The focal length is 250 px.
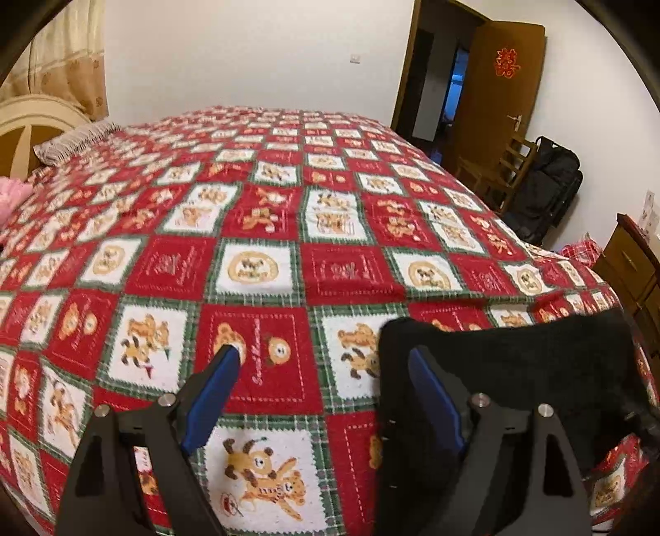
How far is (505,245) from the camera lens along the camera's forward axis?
359 mm

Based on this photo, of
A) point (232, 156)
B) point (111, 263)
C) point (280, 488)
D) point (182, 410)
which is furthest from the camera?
point (232, 156)

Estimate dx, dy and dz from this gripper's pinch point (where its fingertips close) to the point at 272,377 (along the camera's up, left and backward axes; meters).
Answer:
(-0.038, 0.038, -0.048)

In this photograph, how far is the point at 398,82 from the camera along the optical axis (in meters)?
1.70

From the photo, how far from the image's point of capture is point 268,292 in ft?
0.77

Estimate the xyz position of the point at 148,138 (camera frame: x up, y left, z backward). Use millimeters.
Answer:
(540, 657, -671)

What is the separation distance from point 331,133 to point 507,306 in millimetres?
692

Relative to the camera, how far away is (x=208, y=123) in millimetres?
826

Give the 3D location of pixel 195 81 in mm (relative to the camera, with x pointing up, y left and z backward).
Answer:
(1635, 1041, -1386)

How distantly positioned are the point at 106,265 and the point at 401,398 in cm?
34.0

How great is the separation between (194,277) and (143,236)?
0.407 feet

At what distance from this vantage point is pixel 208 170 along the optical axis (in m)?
0.41

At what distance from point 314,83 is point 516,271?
2.17 meters

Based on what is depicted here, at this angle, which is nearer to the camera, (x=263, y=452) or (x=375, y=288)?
(x=263, y=452)

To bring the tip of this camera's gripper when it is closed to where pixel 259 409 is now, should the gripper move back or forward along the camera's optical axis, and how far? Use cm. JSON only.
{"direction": "forward", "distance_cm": 2.9}

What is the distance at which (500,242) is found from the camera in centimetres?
36.5

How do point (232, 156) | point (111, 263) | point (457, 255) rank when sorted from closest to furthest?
point (111, 263), point (457, 255), point (232, 156)

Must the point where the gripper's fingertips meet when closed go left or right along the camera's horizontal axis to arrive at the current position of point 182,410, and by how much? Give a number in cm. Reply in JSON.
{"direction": "left", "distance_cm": 4.2}

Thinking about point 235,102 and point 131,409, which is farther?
point 235,102

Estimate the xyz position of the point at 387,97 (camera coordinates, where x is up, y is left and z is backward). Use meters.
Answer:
(1.685, -0.594, -1.814)

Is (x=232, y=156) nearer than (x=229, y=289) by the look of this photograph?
No

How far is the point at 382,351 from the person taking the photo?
0.19 meters

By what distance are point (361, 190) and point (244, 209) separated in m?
0.20

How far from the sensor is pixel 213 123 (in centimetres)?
81.1

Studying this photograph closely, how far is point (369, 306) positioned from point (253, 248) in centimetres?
14.5

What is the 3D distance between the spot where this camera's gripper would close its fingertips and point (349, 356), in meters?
0.08

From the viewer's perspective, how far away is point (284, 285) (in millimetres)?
242
